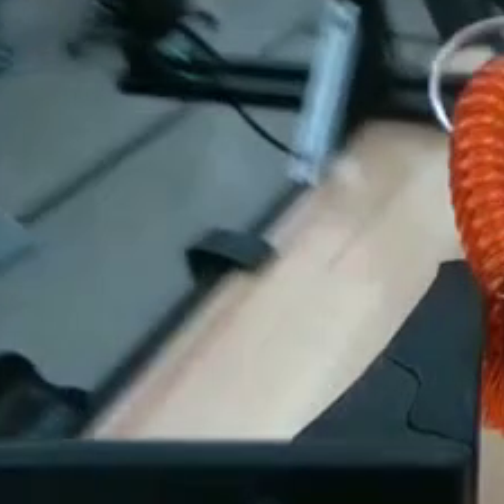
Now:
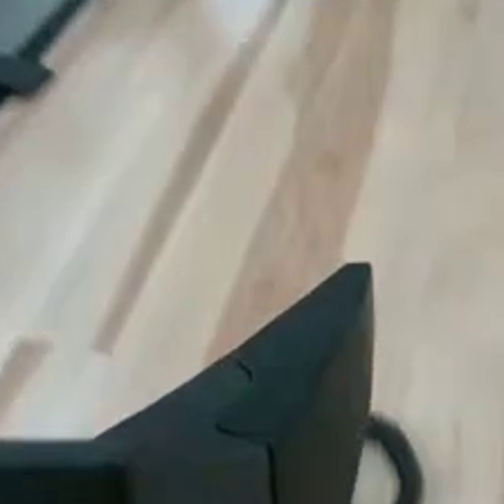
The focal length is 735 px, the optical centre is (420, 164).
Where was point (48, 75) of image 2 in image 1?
[272, 253]
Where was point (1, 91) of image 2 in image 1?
[228, 264]
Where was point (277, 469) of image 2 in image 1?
on the gripper
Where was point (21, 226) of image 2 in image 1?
[240, 400]
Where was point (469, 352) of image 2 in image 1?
out of view
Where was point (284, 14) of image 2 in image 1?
hidden
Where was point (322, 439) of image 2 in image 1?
on the gripper
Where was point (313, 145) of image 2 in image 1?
out of view
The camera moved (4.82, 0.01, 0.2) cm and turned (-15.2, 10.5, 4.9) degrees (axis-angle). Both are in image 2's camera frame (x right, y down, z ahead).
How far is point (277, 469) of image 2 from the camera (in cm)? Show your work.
In image 1: it moves with the camera, so can't triangulate
Estimated depth ≈ 6.0 cm
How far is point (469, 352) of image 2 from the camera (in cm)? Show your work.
In image 1: out of view, so can't triangulate
Estimated depth ≈ 31.7 cm
